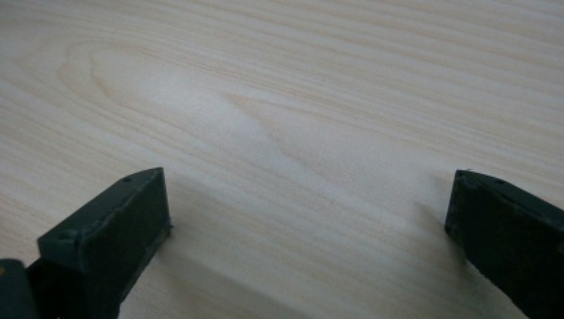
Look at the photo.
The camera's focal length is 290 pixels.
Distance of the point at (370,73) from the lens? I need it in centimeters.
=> 12.9 cm.
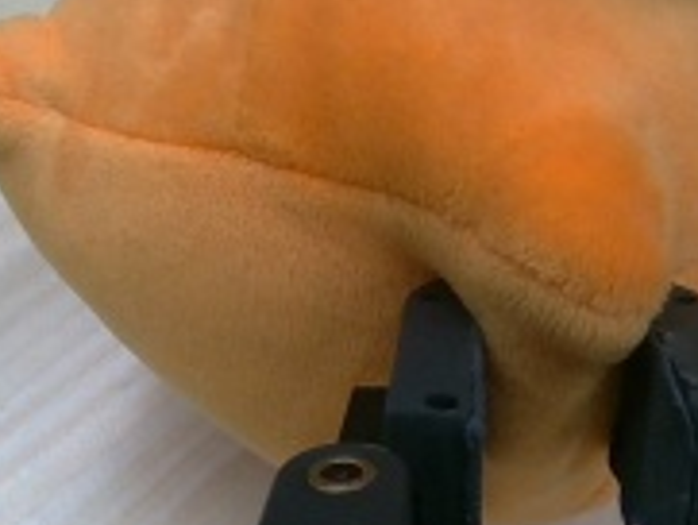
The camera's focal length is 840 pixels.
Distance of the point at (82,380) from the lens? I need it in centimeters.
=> 18.2 cm.
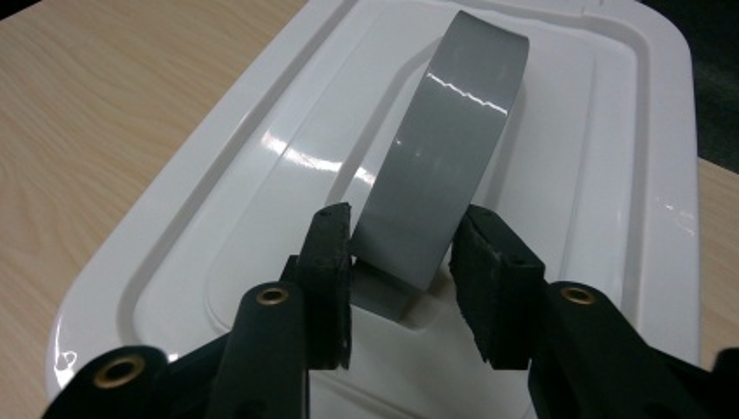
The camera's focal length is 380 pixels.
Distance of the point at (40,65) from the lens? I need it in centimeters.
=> 36.9 cm.
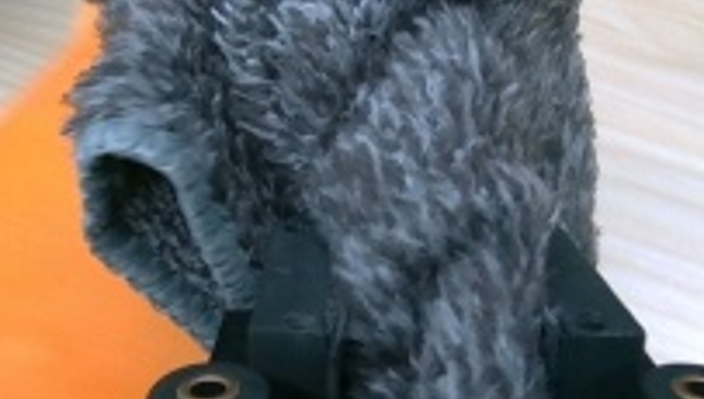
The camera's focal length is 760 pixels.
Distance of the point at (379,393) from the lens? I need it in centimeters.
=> 7.4 cm.
